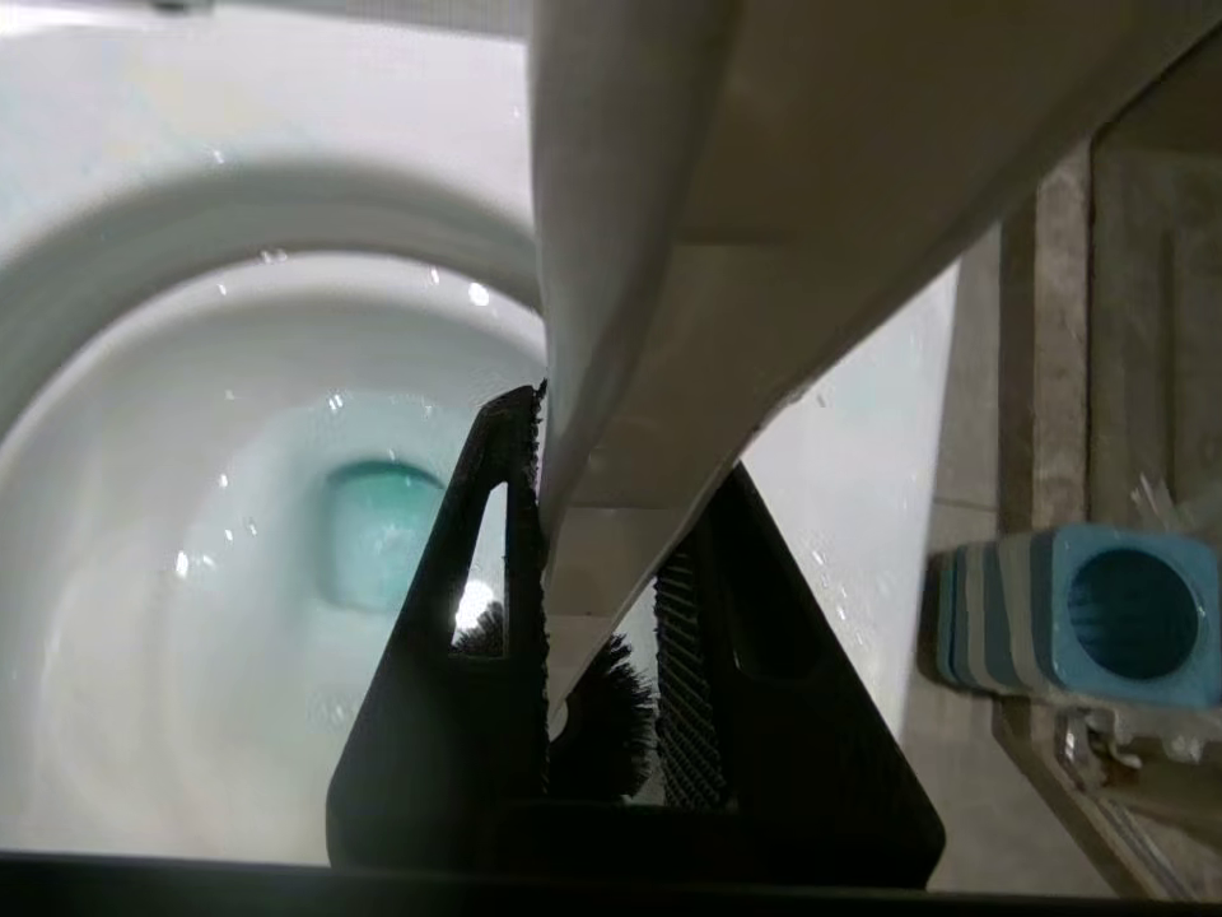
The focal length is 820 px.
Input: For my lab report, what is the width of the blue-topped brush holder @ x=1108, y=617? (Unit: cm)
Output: 9.9
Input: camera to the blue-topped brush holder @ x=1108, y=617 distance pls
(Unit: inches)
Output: 19.2
